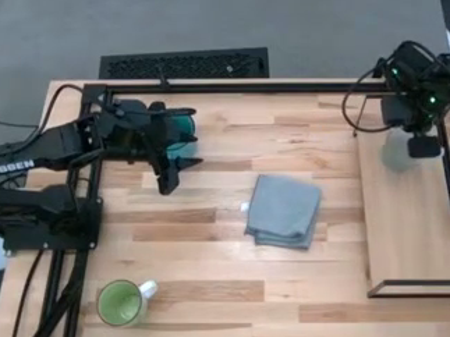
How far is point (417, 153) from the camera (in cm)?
86.7
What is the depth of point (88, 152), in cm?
74.2
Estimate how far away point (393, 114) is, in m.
0.862
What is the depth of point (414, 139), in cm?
87.2
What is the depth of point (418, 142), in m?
0.868
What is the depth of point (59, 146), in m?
0.734
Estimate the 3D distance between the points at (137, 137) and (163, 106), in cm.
9.8
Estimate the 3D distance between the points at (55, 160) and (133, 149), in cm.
13.2
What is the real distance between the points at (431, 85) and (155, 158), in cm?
51.3
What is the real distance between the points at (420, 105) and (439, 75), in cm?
9.6
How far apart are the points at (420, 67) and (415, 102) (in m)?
0.080
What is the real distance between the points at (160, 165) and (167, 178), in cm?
4.6
